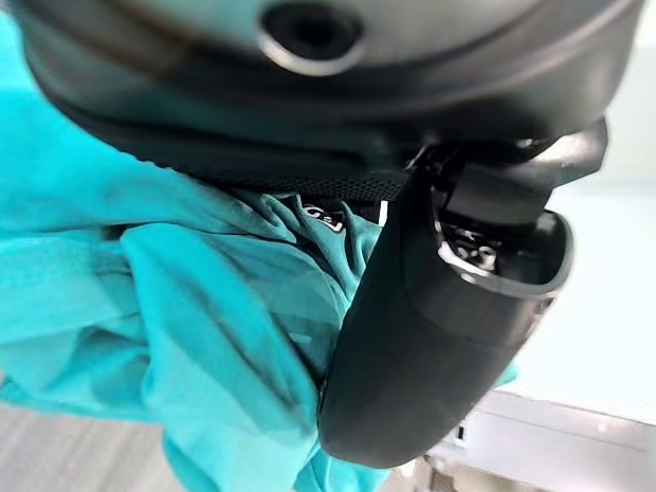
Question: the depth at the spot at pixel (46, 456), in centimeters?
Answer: 10.4 centimeters

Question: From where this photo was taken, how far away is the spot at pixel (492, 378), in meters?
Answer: 0.069 meters

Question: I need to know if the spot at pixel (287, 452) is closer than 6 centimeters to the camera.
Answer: no

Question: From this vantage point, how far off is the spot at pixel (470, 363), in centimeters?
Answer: 6.5 centimeters

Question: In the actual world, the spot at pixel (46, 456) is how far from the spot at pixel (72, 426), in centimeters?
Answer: 1.0 centimeters

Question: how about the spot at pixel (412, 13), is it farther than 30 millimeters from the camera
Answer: yes

